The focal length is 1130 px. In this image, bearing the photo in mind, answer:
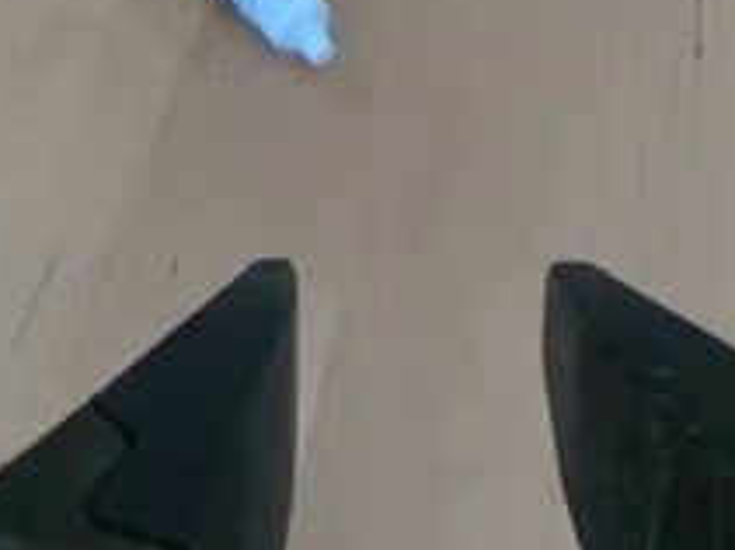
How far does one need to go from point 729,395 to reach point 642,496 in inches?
0.43

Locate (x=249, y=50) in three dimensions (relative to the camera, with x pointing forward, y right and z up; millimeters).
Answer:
(246, -27, 50)

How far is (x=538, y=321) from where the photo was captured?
0.227 metres

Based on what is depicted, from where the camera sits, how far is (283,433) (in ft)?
0.305

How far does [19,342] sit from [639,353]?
0.153 metres

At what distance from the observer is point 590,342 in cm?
9.5

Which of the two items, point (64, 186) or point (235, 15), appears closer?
point (64, 186)

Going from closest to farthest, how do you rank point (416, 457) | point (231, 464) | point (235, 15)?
1. point (231, 464)
2. point (416, 457)
3. point (235, 15)

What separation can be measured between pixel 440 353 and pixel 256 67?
0.075 meters

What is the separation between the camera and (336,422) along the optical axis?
0.214m

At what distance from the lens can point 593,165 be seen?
0.243m

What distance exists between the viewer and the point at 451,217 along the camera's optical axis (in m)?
0.234

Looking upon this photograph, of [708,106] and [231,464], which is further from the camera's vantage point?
[708,106]

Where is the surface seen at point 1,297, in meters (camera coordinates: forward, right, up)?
(0.217, -0.071, -0.004)

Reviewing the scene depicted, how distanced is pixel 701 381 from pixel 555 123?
0.169m

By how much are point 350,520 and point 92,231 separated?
2.99 inches

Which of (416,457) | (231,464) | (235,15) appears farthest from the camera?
(235,15)

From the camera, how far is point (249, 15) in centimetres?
24.0

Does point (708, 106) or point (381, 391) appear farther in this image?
point (708, 106)

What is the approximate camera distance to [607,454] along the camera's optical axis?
3.66 inches

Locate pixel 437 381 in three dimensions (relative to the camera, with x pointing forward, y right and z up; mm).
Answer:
(219, 13, -20)

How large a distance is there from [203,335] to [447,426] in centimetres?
13.3

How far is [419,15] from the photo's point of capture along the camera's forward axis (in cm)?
25.5
